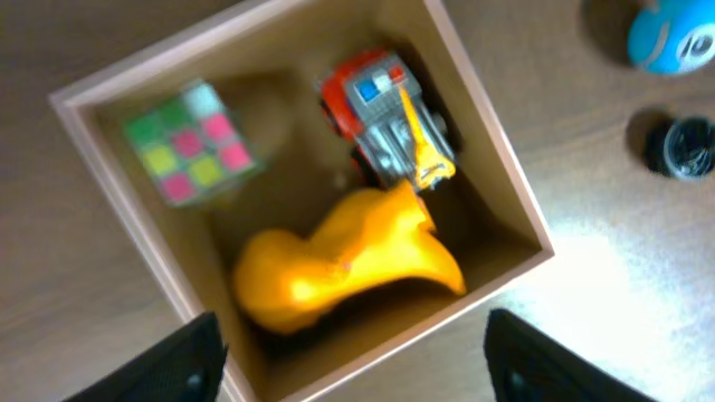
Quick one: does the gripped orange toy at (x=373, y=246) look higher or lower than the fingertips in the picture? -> higher
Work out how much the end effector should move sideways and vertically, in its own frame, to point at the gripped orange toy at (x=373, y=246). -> right 9 mm and down 40 mm
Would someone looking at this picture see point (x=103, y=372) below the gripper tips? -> yes
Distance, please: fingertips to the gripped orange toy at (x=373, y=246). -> 109 mm
